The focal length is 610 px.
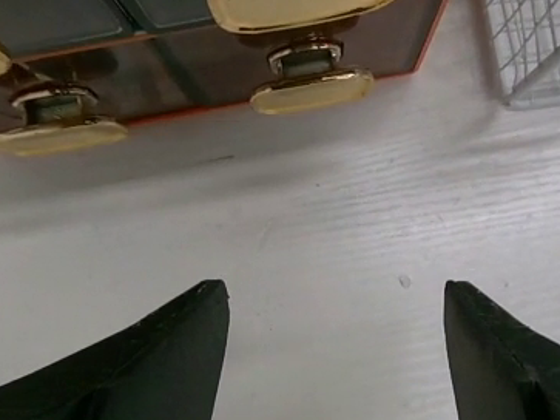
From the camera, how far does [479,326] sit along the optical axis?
10.3cm

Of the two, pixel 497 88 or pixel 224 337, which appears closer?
pixel 224 337

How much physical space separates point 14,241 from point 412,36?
16.0cm

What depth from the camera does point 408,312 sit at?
0.715 ft

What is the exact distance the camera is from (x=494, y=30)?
0.225 metres

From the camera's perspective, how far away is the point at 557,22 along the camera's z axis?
0.737 ft

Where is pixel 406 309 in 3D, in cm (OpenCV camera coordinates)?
(4.7, 3.7, 21.8)

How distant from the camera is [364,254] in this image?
222 mm

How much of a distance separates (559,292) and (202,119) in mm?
149

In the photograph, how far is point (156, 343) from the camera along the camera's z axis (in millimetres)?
103

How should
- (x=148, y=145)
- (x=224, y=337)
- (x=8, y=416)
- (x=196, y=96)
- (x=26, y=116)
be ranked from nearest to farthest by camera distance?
(x=8, y=416)
(x=224, y=337)
(x=26, y=116)
(x=196, y=96)
(x=148, y=145)

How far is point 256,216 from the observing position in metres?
0.227

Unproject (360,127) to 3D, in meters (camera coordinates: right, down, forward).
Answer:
(0.031, -0.031, 0.228)

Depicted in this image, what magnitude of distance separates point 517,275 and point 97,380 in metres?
0.171

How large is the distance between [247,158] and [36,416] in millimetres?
165

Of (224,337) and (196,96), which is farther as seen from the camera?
(196,96)

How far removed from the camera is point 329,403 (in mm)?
216

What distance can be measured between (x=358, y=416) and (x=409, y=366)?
26 millimetres

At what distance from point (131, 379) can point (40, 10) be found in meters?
0.087

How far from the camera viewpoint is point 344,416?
21.5cm

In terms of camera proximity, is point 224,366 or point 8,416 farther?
point 224,366

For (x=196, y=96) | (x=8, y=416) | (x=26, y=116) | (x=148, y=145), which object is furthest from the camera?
(x=148, y=145)

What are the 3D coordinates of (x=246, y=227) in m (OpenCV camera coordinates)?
(-0.012, 0.007, 0.227)
